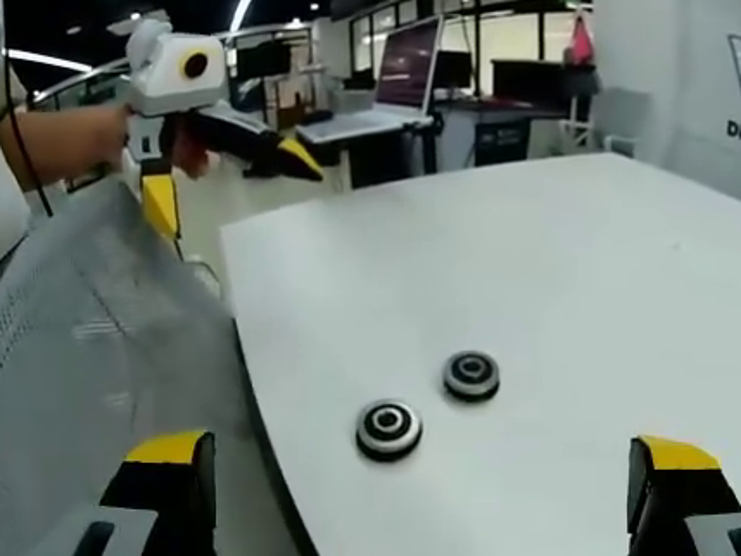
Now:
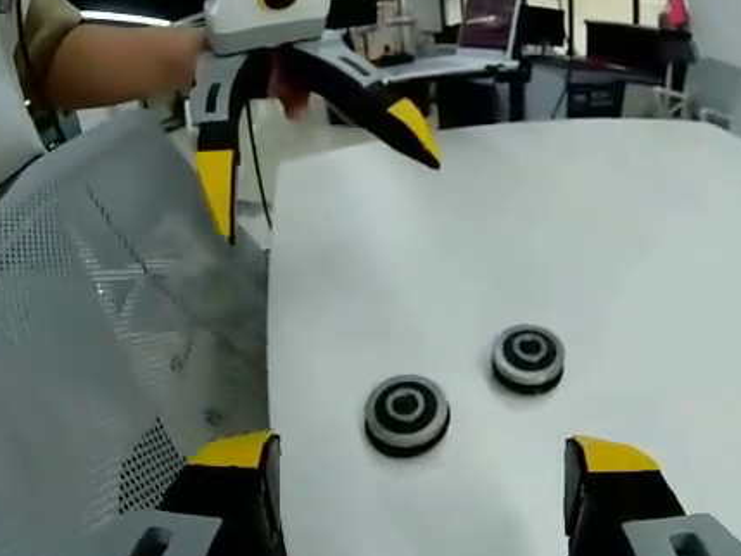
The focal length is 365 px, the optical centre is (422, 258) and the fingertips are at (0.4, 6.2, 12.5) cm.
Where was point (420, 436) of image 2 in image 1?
[402, 442]
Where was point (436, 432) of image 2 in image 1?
[413, 438]
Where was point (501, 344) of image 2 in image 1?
[450, 367]
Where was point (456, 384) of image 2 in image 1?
[418, 399]
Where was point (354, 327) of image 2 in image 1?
[326, 364]
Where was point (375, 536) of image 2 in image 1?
[384, 523]
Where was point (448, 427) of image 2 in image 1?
[421, 434]
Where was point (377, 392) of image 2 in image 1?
[364, 413]
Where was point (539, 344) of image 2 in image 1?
[479, 364]
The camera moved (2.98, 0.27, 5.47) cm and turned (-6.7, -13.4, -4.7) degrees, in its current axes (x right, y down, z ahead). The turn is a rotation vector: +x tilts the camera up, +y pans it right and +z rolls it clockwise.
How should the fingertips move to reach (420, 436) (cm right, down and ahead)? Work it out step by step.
In image 1: (402, 442)
Lens distortion: significant, but it mostly cancels in the depth
Corrected for the turn = (402, 442) rotated by (6.7, 13.4, 4.7) degrees = (474, 394)
Disparity in x = 474 - 420 = 54 px
Pixels from centre = 474 - 422 = 52 px
Depth = (focal length · move right - pixels from centre · move ahead) / disparity = (365 · 2.98 - 52 · 5.47) / 54 = (1087.7 - 284.44) / 54 = 803.26 / 54 = 14.9 cm
Right of the camera ≈ -0.1 cm
Down from the camera ≈ 8.0 cm
From the fingertips = (right, down, depth) - fingertips = (-0.1, 8.0, 14.9) - (0.4, 6.2, 12.5) = (-0.5, 1.8, 2.4) cm
If I closed now, would that point be between the fingertips? no
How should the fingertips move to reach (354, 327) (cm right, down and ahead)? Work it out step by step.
In image 1: (326, 364)
Lens distortion: too large to triangulate
Depth ≈ 24.5 cm
Right of the camera ≈ -4.7 cm
Down from the camera ≈ 4.7 cm
From the fingertips = (right, down, depth) - fingertips = (-4.7, 4.7, 24.5) - (0.4, 6.2, 12.5) = (-5.1, -1.5, 12.0) cm
If I closed now, would that point be between the fingertips? no
